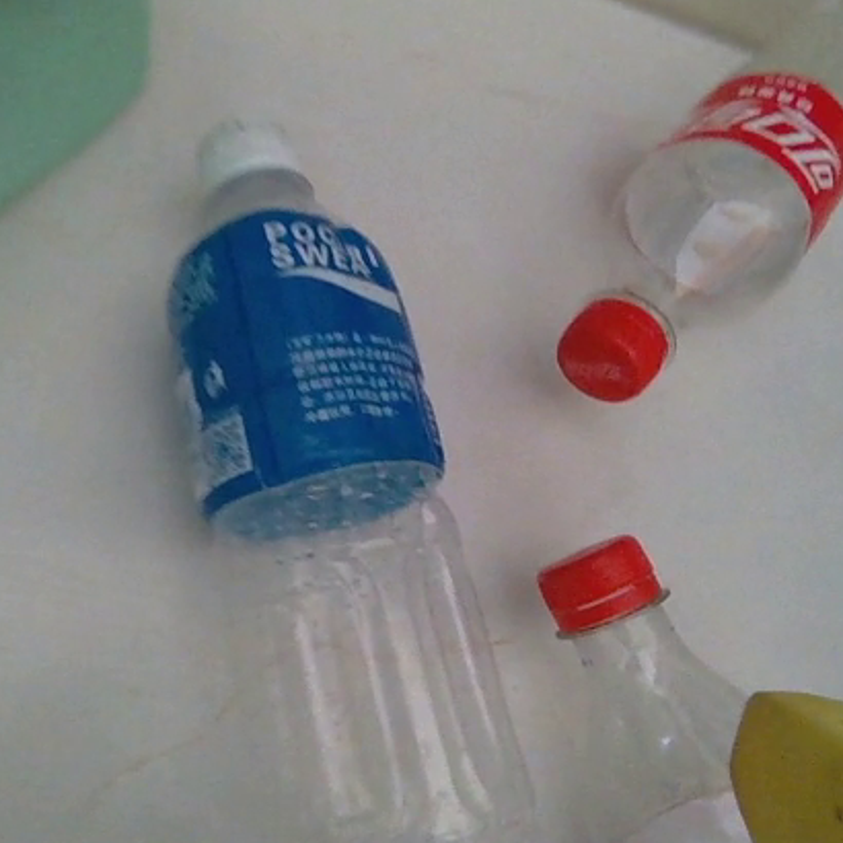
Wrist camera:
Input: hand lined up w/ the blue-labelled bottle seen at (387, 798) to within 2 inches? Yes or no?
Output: No.
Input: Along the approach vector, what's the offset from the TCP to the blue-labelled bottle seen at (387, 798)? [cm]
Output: ~8.6 centimetres.
